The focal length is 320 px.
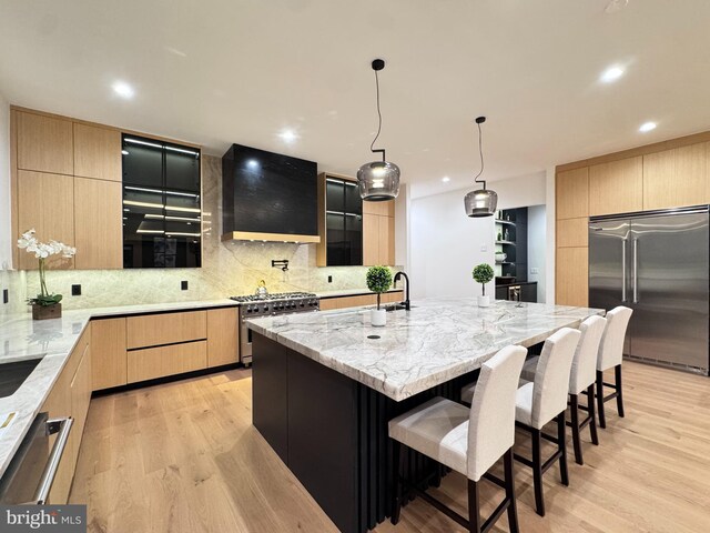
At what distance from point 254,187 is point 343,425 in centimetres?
329

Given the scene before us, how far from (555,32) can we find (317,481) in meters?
3.09

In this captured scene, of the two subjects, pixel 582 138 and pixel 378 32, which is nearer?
pixel 378 32

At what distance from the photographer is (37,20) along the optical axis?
1895 millimetres

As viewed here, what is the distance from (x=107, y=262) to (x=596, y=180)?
20.3 ft

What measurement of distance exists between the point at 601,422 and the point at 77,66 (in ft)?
15.8

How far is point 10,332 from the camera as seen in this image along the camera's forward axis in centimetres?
220

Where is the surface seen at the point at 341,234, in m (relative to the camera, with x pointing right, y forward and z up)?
(-0.23, 5.19, 0.51)

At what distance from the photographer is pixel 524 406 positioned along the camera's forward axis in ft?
5.87

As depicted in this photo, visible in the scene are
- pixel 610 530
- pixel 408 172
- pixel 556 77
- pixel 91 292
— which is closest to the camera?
pixel 610 530

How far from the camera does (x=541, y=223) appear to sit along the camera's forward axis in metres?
7.00

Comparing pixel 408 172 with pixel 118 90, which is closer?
pixel 118 90

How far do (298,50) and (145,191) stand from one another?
7.98 feet

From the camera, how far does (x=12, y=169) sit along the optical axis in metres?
2.83

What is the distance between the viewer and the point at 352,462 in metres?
1.52

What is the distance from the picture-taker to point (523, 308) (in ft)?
10.1

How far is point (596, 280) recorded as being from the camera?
450cm

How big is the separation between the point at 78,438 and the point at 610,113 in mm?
5224

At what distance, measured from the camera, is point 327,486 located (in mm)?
1688

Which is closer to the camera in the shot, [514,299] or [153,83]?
[153,83]

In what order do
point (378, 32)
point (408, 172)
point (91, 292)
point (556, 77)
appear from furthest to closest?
point (408, 172) → point (91, 292) → point (556, 77) → point (378, 32)

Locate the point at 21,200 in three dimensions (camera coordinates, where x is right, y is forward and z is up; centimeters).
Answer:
(-300, 288, 59)

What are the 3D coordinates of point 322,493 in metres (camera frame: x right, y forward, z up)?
(-0.18, 1.73, -1.23)
